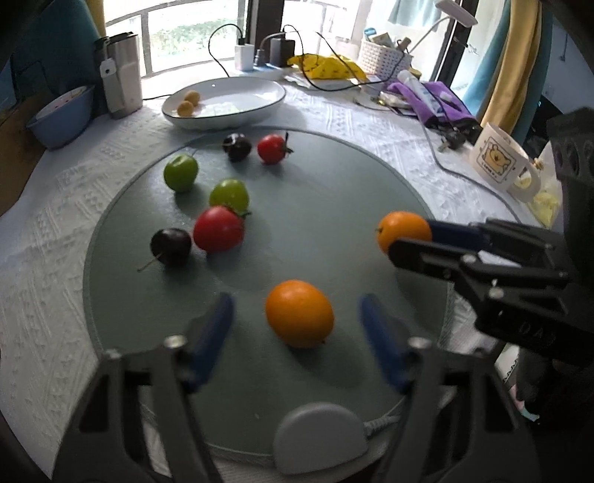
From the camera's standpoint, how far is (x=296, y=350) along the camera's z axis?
0.388 feet

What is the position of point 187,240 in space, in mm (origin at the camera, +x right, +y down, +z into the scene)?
(-68, 0, 133)

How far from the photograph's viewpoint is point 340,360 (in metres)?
0.12

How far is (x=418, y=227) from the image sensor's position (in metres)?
0.12

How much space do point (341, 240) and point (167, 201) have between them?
0.486 feet

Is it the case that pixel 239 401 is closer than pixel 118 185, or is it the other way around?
pixel 239 401

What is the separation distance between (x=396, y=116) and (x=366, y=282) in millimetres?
342

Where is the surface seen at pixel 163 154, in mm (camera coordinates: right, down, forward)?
(-149, -97, 214)

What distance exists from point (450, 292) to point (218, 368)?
17.7 centimetres

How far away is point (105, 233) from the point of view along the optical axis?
0.476 feet

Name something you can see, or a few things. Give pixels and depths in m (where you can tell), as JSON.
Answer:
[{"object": "blue bowl", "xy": [61, 119]}, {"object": "white oval dish", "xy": [227, 102], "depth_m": 0.290}, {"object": "steel tumbler", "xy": [123, 74]}, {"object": "mat", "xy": [316, 208], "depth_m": 0.182}]

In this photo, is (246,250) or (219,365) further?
(246,250)

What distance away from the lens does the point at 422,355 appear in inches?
2.40

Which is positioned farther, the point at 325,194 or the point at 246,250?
the point at 325,194

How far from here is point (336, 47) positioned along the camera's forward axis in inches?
59.73

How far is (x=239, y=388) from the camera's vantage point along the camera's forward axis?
102 millimetres

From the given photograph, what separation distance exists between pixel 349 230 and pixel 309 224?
3.1cm

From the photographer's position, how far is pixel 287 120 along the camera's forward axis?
274 mm
